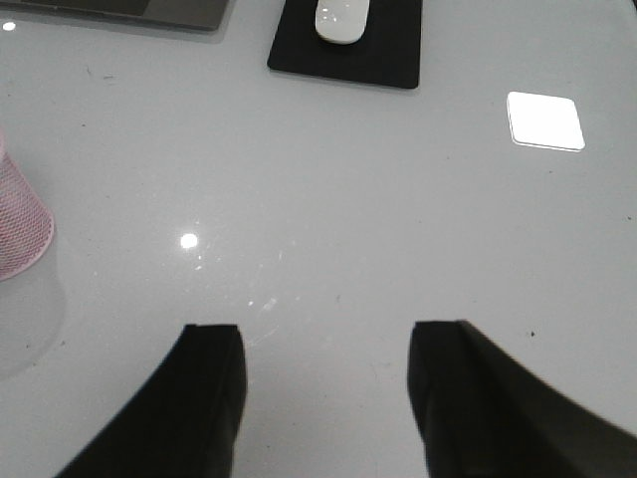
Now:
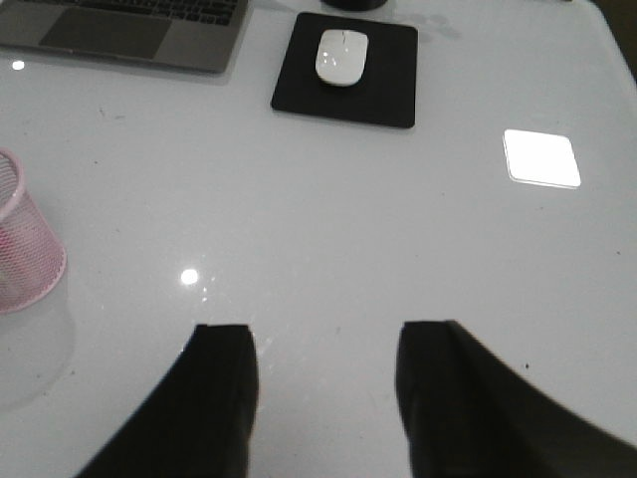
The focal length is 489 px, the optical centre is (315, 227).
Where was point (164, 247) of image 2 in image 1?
[157, 214]
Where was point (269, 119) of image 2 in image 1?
[266, 80]
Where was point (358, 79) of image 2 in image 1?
[360, 36]
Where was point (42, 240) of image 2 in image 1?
[27, 206]
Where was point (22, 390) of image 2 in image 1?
[11, 361]
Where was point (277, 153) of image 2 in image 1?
[273, 116]
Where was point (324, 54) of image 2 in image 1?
[324, 9]
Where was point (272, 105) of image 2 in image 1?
[268, 64]
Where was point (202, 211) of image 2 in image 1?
[196, 176]
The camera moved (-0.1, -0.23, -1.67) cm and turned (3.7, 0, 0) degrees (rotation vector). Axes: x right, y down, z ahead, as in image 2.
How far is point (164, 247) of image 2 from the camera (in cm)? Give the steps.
In image 1: (157, 214)
Lens distortion: small
Without the rotation = (157, 214) rotated by (-3.7, 0, 0) degrees = (157, 246)
Parallax in x = 157 - 164 = -7 px, too small to triangulate
Depth: about 43.3 cm
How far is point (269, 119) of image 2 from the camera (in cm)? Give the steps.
In image 1: (266, 80)
Lens distortion: small
Without the rotation = (266, 80) rotated by (-3.7, 0, 0) degrees = (267, 114)
Parallax in y = 114 - 119 = -5 px, too small to triangulate
Depth: about 54.6 cm
